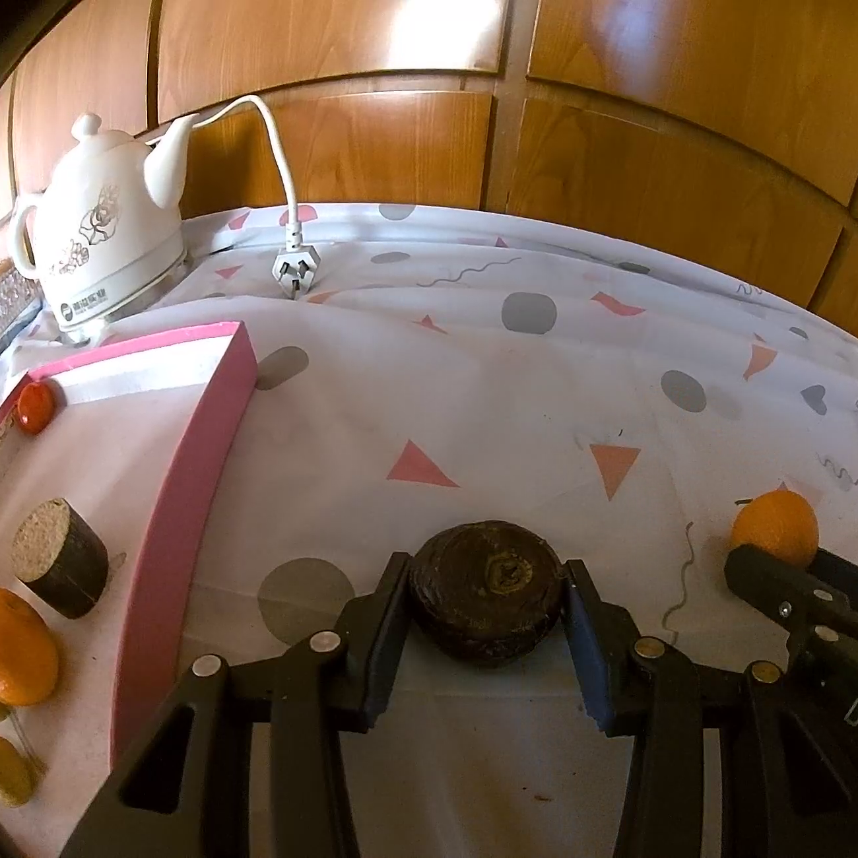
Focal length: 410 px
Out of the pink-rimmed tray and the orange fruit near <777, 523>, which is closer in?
The orange fruit
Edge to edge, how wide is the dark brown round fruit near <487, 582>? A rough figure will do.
4 centimetres
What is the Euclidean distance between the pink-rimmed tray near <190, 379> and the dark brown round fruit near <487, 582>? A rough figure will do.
17 centimetres
